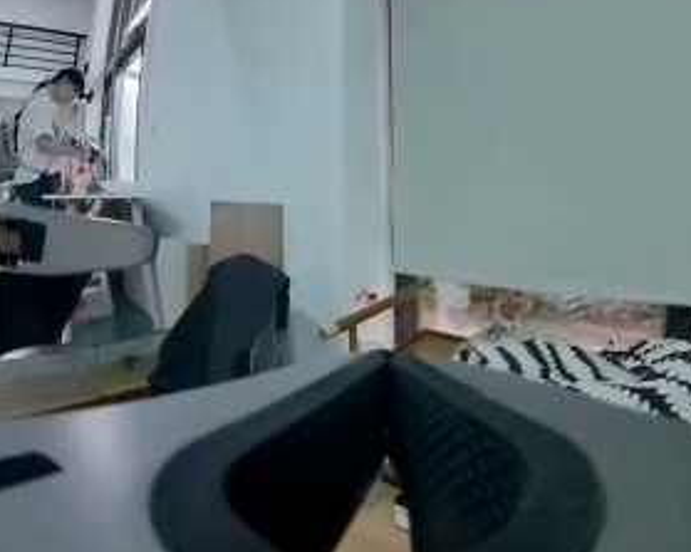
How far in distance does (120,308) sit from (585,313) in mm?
2535

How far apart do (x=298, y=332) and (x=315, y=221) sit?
1.464 ft

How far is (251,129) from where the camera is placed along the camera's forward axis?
146.3 cm

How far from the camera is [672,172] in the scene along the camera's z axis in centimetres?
64.6

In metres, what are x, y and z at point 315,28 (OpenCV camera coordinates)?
(-0.125, -0.834, 1.091)

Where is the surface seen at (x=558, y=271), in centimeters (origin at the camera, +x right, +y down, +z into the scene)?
(56.1, 1.0, 91.1)

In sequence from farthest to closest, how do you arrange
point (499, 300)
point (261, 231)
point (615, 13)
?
point (261, 231) > point (499, 300) > point (615, 13)

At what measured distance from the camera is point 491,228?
102.4 centimetres

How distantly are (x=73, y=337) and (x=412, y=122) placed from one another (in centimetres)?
196.8

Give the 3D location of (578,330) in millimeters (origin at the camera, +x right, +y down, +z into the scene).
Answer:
(709, 203, 1056)

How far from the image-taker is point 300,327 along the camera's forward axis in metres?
1.438

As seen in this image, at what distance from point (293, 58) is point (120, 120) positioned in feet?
13.755

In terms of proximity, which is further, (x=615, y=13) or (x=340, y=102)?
(x=340, y=102)

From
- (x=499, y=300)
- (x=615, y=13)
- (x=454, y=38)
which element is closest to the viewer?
(x=615, y=13)

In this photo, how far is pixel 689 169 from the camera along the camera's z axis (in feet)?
2.019

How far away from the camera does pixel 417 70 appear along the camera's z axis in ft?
3.512

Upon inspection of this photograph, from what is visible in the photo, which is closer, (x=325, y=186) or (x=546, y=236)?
(x=546, y=236)

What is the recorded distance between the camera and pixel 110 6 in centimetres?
444.8

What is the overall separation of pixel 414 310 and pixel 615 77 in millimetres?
1038

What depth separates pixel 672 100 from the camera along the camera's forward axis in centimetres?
59.5

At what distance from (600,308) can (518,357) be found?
21.32 inches

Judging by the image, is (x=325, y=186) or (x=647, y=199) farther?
(x=325, y=186)

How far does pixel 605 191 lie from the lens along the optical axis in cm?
77.3
